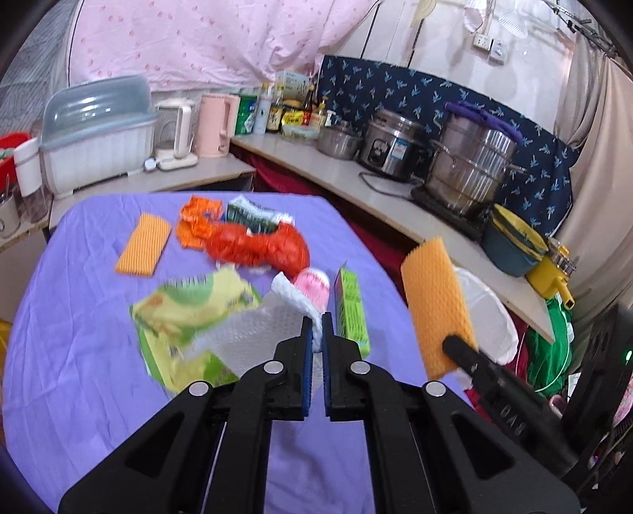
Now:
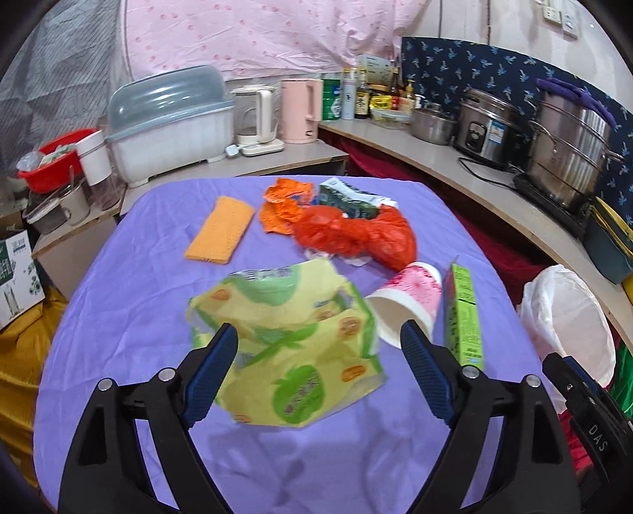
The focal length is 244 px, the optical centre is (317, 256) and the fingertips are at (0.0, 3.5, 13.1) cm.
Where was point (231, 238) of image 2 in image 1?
[153, 253]
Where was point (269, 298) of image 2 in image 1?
[192, 301]
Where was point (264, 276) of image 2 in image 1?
[187, 283]
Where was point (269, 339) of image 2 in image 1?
[193, 334]
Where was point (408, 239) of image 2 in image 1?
[301, 250]
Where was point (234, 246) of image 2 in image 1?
[156, 260]
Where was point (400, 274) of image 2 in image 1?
[294, 279]
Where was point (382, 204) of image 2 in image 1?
[280, 220]
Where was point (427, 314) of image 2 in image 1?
[316, 310]
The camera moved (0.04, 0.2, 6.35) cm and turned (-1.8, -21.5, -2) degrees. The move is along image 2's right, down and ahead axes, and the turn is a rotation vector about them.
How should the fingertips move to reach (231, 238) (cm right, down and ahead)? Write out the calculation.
In image 1: (153, 253)
Lens distortion: too large to triangulate
Depth by eye ≈ 32.4 cm
Right of the camera ≈ -12.0 cm
Down from the camera ≈ -2.5 cm
Offset = (right, down, depth) − fingertips = (-12.0, -2.5, 32.4) − (0.0, 3.5, 13.1) = (-12.0, -6.0, 19.3) cm
Between the fingers? no
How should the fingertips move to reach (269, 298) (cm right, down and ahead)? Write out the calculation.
In image 1: (192, 301)
Lens distortion: too large to triangulate
Depth by eye ≈ 16.7 cm
Right of the camera = (x − centre x) × depth / focal length = (269 − 317) × 16.7 / 244 = -3.3 cm
Down from the camera = (y − centre y) × depth / focal length = (298 − 256) × 16.7 / 244 = 2.9 cm
Offset = (right, down, depth) − fingertips = (-3.3, 2.9, 16.7) − (0.0, 3.5, 13.1) = (-3.3, -0.6, 3.6) cm
Between the fingers? no
